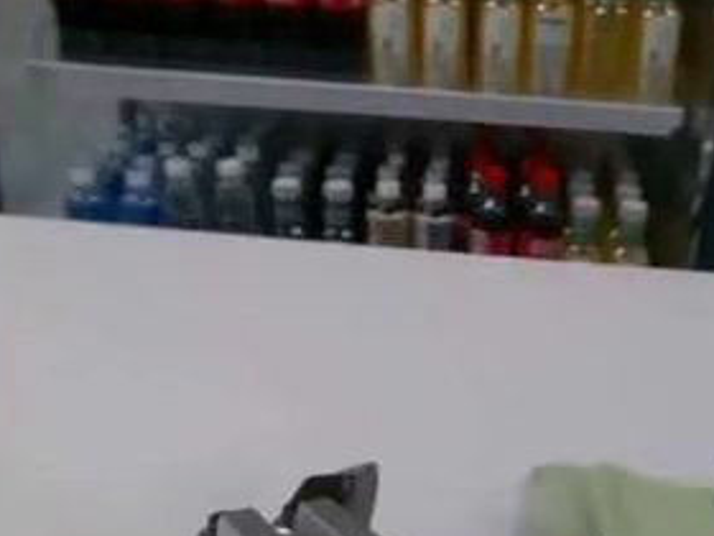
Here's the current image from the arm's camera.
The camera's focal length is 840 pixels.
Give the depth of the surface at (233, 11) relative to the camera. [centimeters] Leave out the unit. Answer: 118.0
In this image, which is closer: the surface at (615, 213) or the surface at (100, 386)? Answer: surface at (100, 386)
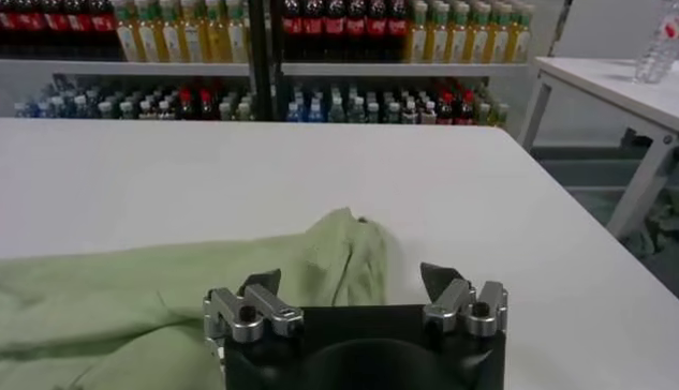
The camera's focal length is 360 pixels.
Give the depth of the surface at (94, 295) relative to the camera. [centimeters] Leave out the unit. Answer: 27.7
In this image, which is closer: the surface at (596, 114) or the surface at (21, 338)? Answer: surface at (21, 338)
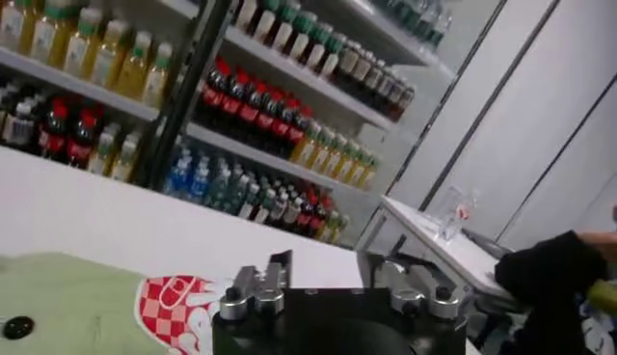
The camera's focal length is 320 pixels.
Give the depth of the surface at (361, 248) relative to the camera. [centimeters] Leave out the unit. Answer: 141.4
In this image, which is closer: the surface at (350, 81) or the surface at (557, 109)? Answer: surface at (350, 81)
